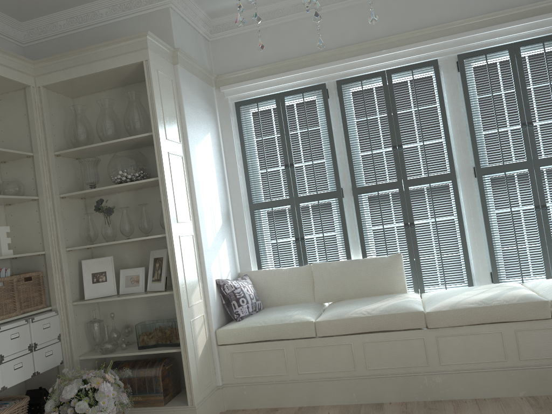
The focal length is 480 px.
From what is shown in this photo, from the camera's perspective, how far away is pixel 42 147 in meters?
3.58

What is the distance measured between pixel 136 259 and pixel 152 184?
0.65 metres

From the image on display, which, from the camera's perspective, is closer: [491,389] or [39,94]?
[491,389]

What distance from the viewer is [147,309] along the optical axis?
149 inches

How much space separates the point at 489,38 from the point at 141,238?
320 centimetres

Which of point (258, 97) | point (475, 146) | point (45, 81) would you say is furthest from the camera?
point (258, 97)

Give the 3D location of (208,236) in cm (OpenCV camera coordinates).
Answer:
(-54, 24, 383)

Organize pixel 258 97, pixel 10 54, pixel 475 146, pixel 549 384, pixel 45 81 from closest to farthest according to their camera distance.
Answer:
pixel 549 384, pixel 10 54, pixel 45 81, pixel 475 146, pixel 258 97

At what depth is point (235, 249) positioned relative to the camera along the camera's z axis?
14.5 feet

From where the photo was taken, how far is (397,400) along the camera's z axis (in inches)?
132

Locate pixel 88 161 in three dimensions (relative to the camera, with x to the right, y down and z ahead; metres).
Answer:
(-1.43, -0.35, 3.65)

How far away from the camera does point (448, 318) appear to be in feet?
10.6

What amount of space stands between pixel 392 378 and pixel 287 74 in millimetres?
2683

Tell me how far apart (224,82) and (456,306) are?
2.81 meters

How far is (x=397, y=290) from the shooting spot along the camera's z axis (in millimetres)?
3939

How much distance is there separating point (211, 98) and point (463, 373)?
9.99 feet

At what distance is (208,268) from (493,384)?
2175mm

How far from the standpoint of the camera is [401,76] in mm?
4153

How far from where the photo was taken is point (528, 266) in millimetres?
3836

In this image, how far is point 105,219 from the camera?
3698 millimetres

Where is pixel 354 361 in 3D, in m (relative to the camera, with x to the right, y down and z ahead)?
(0.56, 1.11, 3.43)

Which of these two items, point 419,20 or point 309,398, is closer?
point 309,398

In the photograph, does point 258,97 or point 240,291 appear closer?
point 240,291
